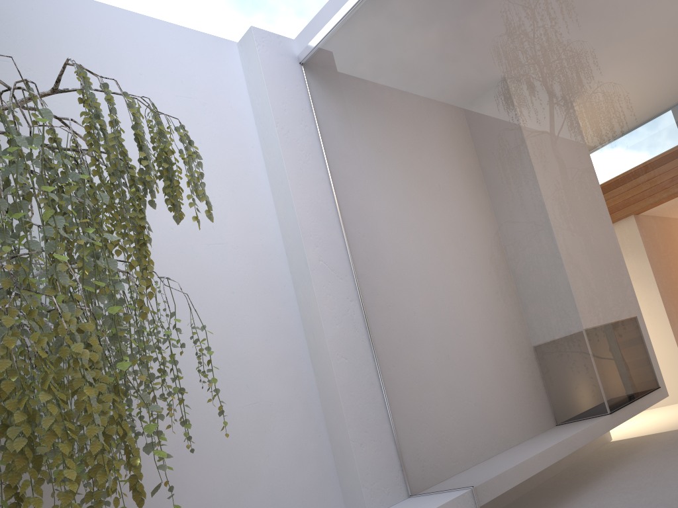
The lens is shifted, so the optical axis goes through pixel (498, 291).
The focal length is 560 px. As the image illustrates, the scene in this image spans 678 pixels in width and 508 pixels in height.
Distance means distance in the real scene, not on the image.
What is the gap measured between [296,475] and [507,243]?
5.33 feet

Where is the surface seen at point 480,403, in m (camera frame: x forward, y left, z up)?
(2.80, 0.07, -0.56)

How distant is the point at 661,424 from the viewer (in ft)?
7.30

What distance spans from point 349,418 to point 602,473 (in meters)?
1.41

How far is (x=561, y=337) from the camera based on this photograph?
2.49 m

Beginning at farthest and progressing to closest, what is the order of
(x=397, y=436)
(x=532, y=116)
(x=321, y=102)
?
(x=321, y=102)
(x=397, y=436)
(x=532, y=116)

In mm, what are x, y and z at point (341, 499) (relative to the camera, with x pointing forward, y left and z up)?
(3052, 821, -1142)

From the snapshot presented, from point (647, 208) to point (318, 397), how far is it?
2.06 m

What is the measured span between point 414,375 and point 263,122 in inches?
70.3

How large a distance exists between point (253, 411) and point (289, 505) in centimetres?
52

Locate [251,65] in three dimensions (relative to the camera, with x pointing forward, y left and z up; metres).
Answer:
(3.39, 1.51, 1.37)

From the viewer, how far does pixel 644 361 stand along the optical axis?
2.25 meters

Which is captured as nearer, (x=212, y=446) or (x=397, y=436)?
(x=212, y=446)

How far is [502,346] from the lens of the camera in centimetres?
269

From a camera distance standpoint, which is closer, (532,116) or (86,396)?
(86,396)

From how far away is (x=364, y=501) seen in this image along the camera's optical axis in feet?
9.66

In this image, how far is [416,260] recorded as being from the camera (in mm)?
3020

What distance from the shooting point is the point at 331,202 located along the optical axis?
11.2 ft

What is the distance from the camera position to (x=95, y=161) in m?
1.52

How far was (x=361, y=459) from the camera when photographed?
3004mm

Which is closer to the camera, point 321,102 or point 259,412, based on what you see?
point 259,412

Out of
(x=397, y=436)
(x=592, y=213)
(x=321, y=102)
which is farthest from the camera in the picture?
(x=321, y=102)

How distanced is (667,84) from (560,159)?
53cm
